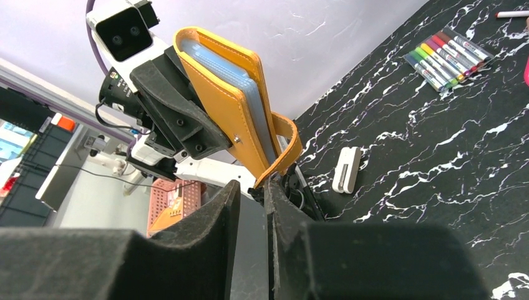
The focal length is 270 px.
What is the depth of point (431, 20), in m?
0.640
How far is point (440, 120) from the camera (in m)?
0.518
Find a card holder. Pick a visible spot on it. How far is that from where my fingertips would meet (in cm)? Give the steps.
Where the fingertips would meet: at (250, 184), depth ≈ 14.9 cm
Card holder: at (223, 99), depth ≈ 14.9 cm
Forward = object depth − fingertip depth = 14.9 − 14.9 = 0.0 cm
Right of the fingertips ≈ -1.5 cm
Down from the fingertips ≈ -4.7 cm
Straight-line distance = √(forward² + right² + down²) = √(0.0² + (-1.5)² + (-4.7)²) = 4.9 cm
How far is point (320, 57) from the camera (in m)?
0.759
